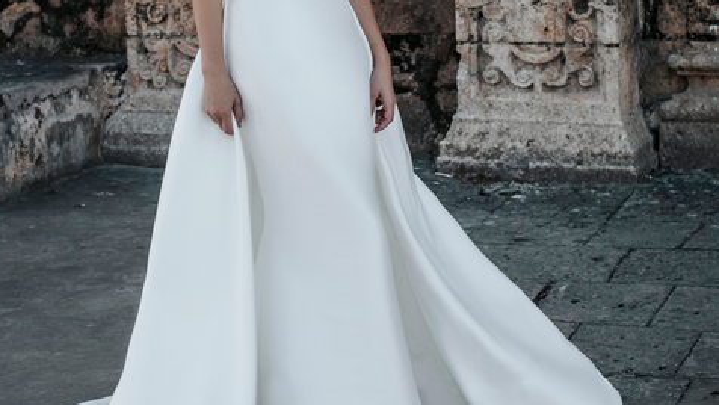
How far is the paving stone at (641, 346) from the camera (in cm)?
393.0
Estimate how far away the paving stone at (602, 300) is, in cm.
429.3
